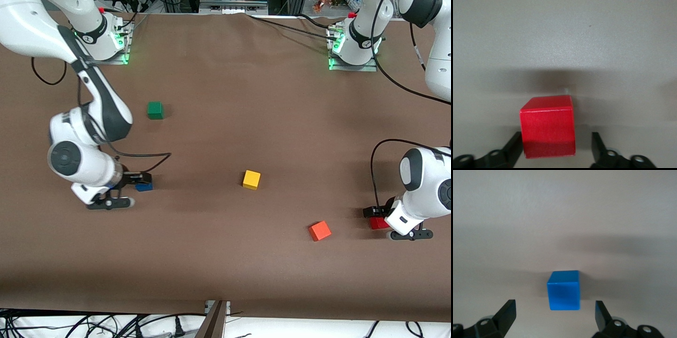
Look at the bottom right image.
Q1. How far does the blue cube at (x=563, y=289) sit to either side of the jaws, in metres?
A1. right by 0.008 m

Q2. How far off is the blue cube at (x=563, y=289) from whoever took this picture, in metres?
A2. 0.209 m

